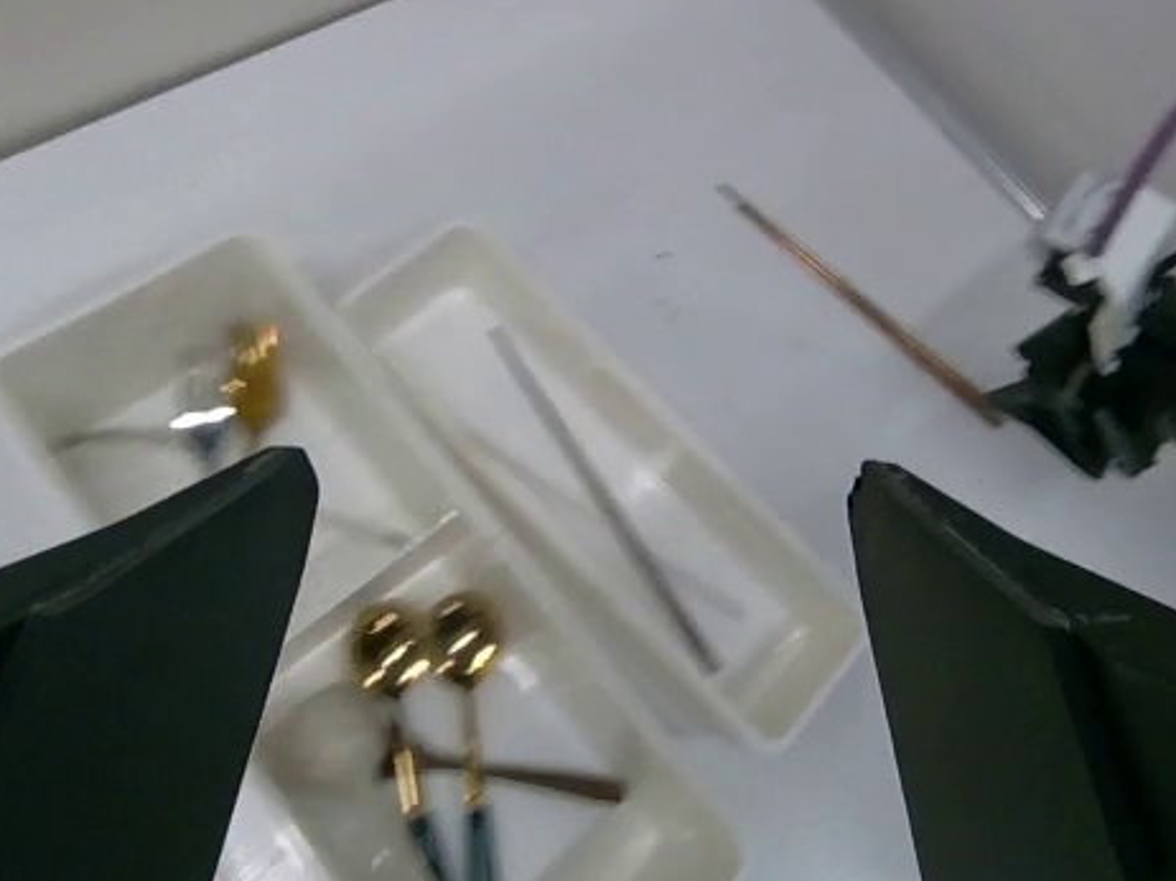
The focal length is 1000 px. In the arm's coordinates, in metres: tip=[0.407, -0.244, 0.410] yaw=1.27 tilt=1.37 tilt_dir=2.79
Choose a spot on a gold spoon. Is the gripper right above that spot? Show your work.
Gold spoon: pixel (467, 630)
Going straight down, the gripper lands at: (405, 756)
Gap right in the picture: about 0.022 m
Gap up in the picture: about 0.056 m
Picture right, in the arm's axes = (cos(yaw), sin(yaw)) = (cos(1.27), sin(1.27)) = (0.296, 0.955)
Picture up, in the arm's axes = (-sin(yaw), cos(yaw)) = (-0.955, 0.296)
Move = gap right * picture right + gap up * picture up = 0.022 * (0.296, 0.955) + 0.056 * (-0.955, 0.296) = (-0.047, 0.038) m
New position = tip + move = (0.407, -0.244) + (-0.047, 0.038) = (0.360, -0.206) m
Distance to move = sqrt((-0.047)^2 + 0.038^2) = 0.060 m
Lined up (within 0.02 m)? 0.060 >= 0.02, so no
